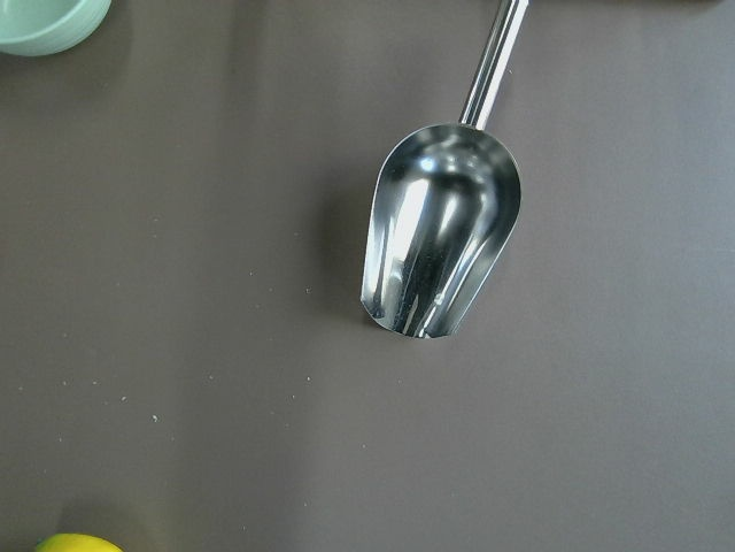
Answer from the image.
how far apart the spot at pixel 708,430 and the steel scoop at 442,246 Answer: Approx. 22.5 cm.
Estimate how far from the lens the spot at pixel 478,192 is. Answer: Approx. 36.6 cm.
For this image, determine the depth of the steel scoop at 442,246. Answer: Approx. 37.0 cm.
